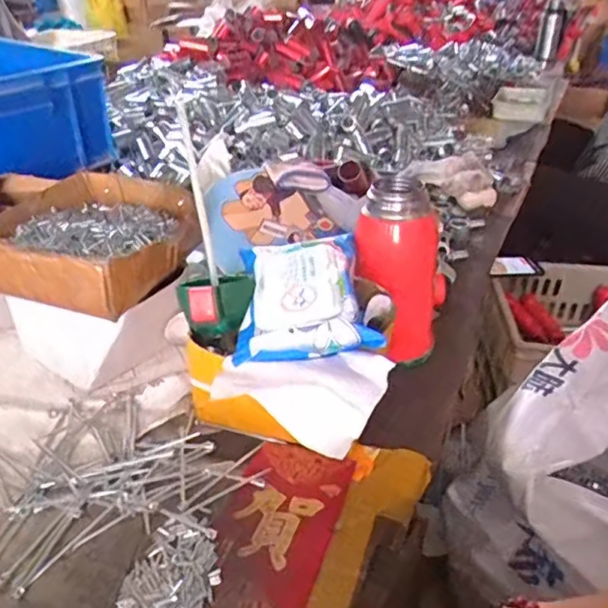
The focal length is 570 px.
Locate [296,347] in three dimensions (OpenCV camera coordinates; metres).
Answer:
(-0.005, 0.033, 0.427)

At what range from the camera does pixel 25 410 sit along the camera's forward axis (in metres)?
0.533

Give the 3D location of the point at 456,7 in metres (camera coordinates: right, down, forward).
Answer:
(0.539, -1.045, 2.004)

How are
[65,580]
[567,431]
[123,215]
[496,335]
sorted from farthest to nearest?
1. [496,335]
2. [123,215]
3. [567,431]
4. [65,580]

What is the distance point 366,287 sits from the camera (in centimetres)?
53.2

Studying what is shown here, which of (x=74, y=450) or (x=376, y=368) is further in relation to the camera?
(x=74, y=450)

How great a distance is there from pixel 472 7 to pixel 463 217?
155.3 centimetres

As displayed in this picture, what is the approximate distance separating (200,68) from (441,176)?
55.4cm

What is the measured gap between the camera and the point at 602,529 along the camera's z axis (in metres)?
0.480

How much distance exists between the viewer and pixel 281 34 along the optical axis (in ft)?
4.083

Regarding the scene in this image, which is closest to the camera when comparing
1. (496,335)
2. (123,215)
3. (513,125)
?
(123,215)

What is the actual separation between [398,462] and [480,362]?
0.908m

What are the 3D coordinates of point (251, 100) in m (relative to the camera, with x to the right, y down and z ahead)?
(-0.088, -0.344, 0.963)

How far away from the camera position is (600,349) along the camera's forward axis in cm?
61.9

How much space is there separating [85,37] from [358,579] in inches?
109.10

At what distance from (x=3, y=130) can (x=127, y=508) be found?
0.504 meters

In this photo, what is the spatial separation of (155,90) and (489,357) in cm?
88.5

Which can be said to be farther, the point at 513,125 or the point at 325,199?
the point at 513,125

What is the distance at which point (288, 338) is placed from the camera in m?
0.428

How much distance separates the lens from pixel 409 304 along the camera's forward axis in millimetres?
563

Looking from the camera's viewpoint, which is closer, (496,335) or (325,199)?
(325,199)

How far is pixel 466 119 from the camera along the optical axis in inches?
53.29

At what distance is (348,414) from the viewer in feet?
1.326
